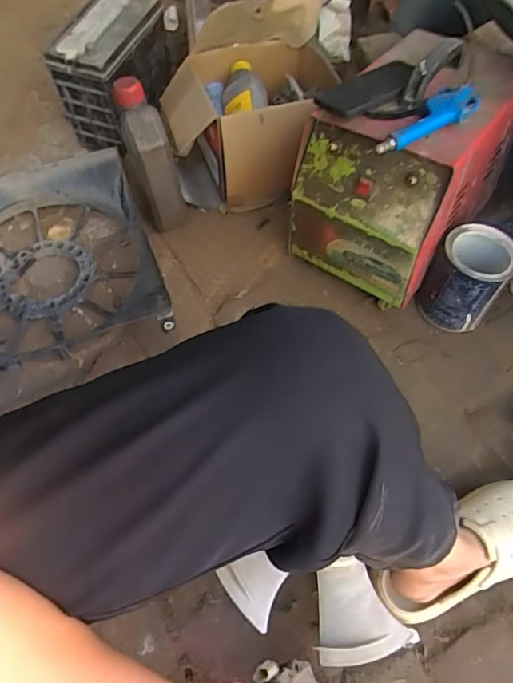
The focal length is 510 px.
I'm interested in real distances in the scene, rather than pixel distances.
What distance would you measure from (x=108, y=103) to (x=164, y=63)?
0.692ft

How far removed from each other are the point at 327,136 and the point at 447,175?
0.174 meters

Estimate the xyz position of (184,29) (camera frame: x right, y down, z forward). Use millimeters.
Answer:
(-174, -757, 1236)

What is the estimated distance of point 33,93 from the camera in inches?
46.34

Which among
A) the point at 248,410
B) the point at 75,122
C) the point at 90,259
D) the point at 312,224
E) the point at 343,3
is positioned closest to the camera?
the point at 248,410

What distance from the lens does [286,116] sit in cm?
81.2

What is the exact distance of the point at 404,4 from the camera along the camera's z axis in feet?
3.356

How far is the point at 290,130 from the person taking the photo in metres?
0.823

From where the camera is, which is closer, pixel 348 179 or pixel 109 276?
pixel 348 179

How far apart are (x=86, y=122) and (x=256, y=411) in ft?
3.044

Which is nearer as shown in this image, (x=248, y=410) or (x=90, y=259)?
(x=248, y=410)

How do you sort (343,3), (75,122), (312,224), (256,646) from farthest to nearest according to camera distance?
(343,3) → (75,122) → (312,224) → (256,646)

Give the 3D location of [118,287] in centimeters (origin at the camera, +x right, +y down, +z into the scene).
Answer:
(-23.9, -9.3, 88.2)

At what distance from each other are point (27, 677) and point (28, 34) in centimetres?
144.5

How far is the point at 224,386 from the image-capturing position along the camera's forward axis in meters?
0.265

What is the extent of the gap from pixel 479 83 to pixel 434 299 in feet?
0.978

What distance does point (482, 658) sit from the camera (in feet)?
1.984

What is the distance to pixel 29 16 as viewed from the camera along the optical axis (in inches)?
51.63

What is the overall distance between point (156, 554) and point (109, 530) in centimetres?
3.0

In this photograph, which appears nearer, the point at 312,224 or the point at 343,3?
the point at 312,224

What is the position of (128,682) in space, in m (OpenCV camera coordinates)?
(-0.087, 0.233, 0.347)

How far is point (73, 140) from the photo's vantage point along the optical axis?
107.5 cm

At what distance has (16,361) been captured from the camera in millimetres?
749
